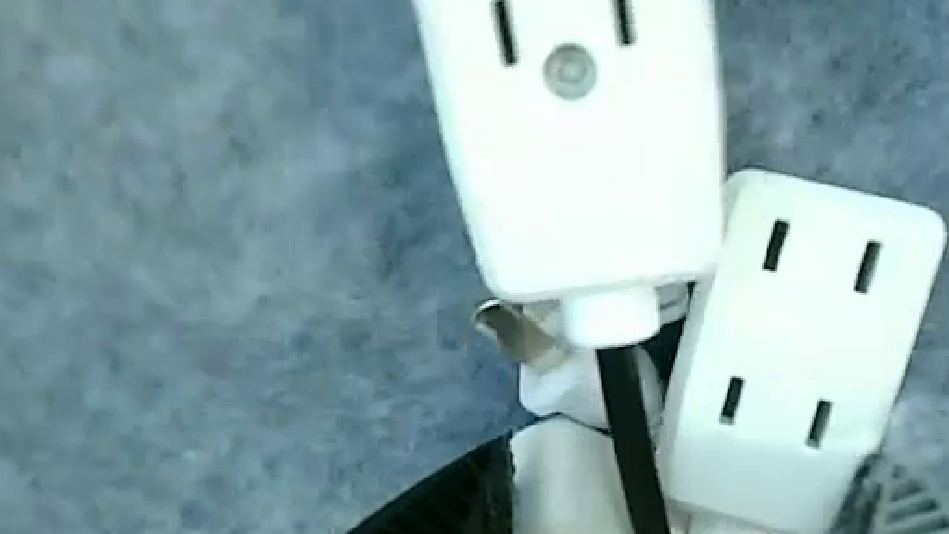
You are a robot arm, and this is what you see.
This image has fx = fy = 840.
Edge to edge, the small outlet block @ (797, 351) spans 3 cm.
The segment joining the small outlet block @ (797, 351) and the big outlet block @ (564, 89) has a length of 5 cm.
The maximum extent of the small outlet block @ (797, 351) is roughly 5 cm.
